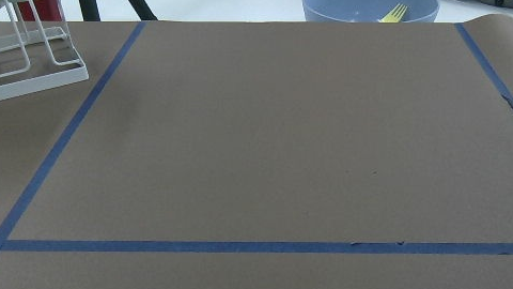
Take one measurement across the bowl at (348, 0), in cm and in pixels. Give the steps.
Real size: about 19.5 cm
Edge pixels: (302, 1), (437, 1)
Size in pixels = 437 - 302 = 135 px
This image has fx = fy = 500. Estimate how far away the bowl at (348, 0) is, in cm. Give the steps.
Distance from the camera = focal length * real size / size in pixels = 500 * 19.5 / 135 = 72.2 cm
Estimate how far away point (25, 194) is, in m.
0.37
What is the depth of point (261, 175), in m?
0.39
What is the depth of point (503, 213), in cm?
35.1
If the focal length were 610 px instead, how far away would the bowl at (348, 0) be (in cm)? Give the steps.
Distance from the camera = focal length * real size / size in pixels = 610 * 19.5 / 135 = 88.1 cm
